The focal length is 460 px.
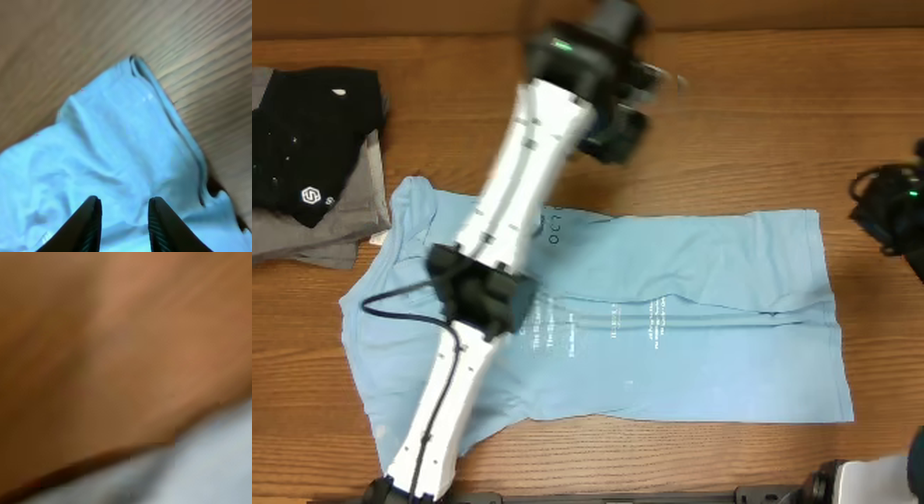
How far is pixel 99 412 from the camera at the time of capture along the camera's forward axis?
0.230 m

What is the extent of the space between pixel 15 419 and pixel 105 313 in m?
0.068

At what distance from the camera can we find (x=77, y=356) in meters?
0.223

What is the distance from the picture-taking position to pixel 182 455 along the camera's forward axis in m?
0.238

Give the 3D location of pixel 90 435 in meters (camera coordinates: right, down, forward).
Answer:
(-0.018, 0.029, 0.232)

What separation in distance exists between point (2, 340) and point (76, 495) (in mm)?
86

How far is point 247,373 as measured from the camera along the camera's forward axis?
0.779 ft

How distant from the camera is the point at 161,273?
22.2 cm

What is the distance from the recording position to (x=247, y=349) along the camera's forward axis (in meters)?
0.235

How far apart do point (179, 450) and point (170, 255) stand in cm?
9.9

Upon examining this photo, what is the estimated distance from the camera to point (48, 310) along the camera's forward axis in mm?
217

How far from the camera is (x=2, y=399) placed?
22.2cm

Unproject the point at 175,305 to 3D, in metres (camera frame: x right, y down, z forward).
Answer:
(0.025, -0.036, 0.226)

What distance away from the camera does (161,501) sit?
0.241 meters

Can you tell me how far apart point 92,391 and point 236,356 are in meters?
0.076

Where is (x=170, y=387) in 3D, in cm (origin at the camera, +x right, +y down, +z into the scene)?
(2.3, 0.5, 23.3)
